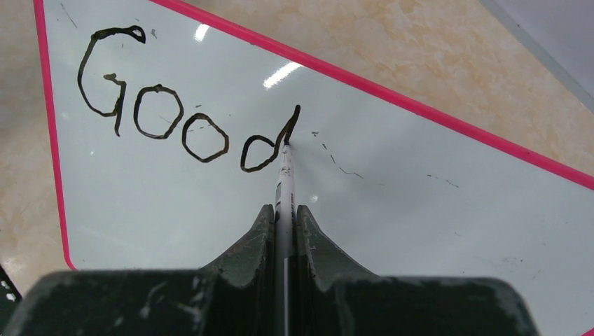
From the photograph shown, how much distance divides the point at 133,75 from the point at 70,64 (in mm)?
47

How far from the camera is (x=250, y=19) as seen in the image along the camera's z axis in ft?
1.361

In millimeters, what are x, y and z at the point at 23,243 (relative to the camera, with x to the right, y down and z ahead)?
(-336, 90, 367)

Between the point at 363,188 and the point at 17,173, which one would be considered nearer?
the point at 363,188

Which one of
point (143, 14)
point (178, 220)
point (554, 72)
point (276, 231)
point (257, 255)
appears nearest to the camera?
point (257, 255)

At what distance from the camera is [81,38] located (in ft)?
0.616

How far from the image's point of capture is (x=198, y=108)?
18.8 cm

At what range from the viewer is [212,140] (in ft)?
0.650

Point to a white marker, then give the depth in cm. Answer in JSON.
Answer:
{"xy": [285, 178], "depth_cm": 16.1}

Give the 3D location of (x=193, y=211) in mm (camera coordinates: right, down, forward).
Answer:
(-79, 31, 231)

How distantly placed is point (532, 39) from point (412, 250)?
15.82 inches

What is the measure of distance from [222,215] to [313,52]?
276 mm

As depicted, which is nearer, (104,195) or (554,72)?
(104,195)

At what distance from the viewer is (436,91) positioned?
0.402m

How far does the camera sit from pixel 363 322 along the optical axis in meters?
0.030

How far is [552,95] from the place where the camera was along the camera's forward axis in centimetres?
40.4

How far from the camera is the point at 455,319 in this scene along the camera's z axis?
3.1 centimetres

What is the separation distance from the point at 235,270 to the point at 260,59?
4.91 inches
